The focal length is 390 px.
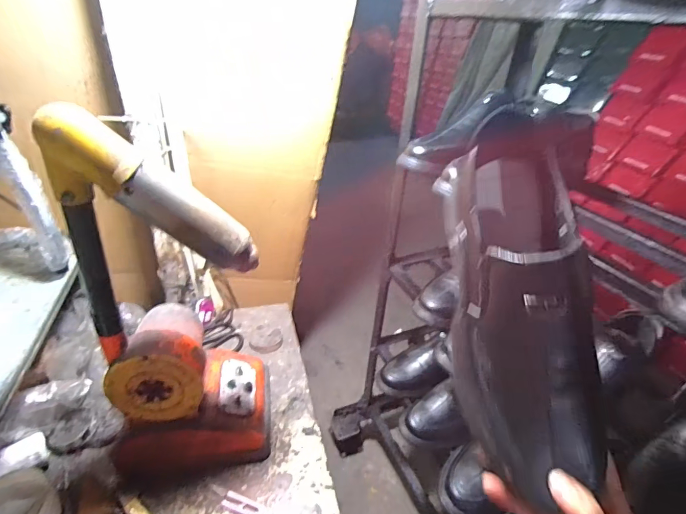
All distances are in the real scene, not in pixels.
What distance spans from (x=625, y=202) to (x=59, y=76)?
3.118ft

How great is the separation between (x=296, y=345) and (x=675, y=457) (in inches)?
25.29

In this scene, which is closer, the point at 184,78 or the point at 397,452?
the point at 184,78

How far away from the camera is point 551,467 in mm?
278

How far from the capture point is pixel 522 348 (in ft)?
0.908

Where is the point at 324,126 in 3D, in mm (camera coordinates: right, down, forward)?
(-42, -282, 839)

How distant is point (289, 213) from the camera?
3.026 ft

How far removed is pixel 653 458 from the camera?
1.334 ft

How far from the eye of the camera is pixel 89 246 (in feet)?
1.452

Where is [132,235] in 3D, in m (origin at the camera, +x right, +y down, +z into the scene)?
(-0.490, -0.050, 0.881)

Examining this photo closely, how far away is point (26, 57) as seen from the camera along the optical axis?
63.8 centimetres

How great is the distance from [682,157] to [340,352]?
139.8 cm

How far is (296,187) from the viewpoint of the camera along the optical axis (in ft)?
2.922

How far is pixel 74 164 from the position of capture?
0.388 m

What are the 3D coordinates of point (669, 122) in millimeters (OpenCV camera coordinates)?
(1184, -489, 1449)

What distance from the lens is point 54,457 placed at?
1.988 feet

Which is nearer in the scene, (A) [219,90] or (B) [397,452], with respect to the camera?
(A) [219,90]

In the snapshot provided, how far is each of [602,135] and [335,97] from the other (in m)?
1.366

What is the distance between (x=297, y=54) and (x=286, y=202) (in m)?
0.308

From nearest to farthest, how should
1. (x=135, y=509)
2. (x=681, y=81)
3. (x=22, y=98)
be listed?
1. (x=135, y=509)
2. (x=22, y=98)
3. (x=681, y=81)

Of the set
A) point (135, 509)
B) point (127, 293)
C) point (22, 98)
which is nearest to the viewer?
point (135, 509)

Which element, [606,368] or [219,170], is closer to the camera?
[606,368]

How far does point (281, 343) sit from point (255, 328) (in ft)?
0.260
